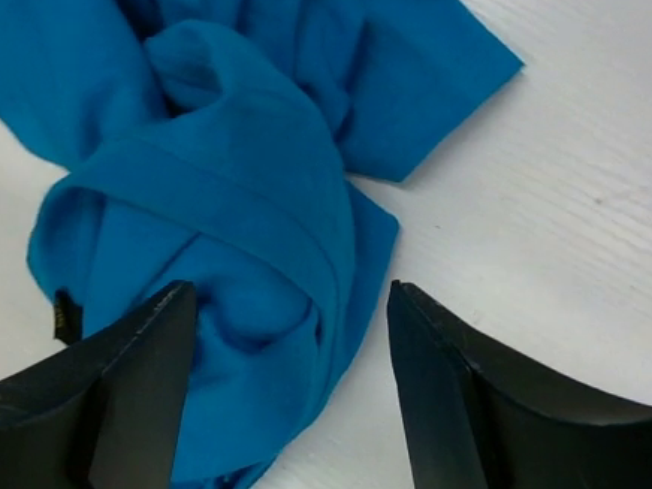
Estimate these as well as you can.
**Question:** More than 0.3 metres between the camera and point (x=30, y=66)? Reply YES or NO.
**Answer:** NO

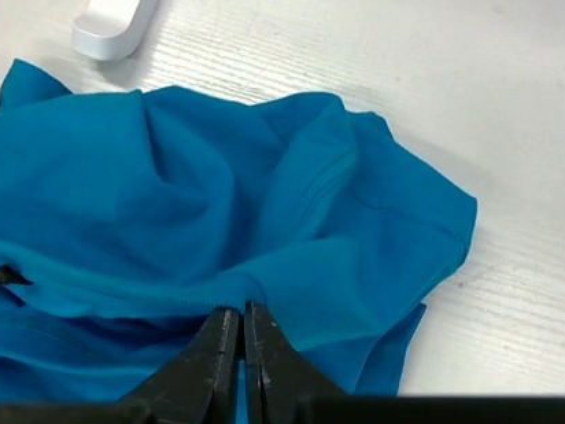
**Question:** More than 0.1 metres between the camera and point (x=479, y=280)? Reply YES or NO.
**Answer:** YES

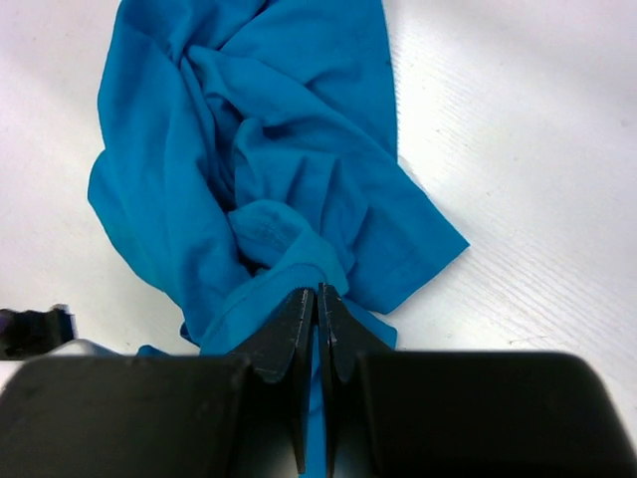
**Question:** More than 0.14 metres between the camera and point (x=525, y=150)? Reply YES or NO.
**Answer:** YES

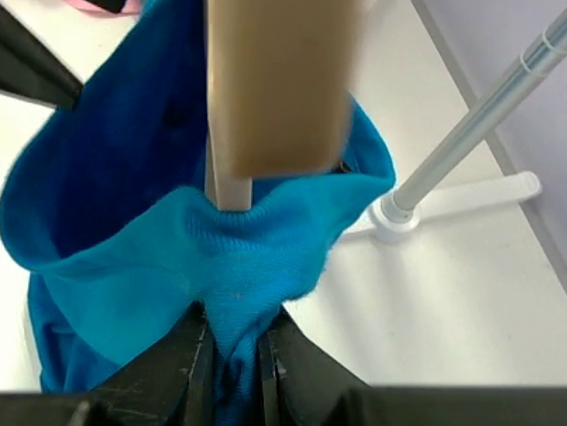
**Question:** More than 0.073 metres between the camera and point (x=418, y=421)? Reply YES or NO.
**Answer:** NO

